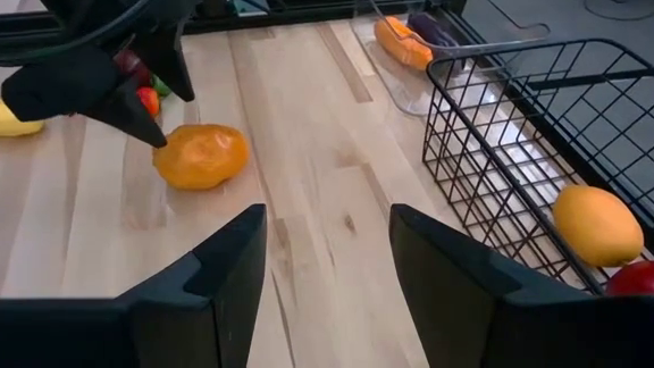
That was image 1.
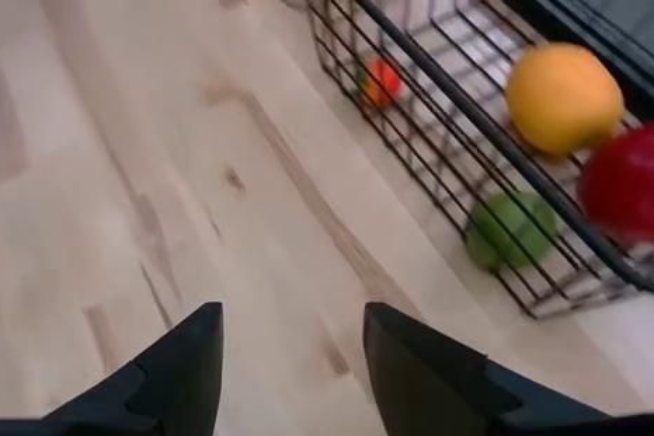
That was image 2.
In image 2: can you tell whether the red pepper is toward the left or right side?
Right

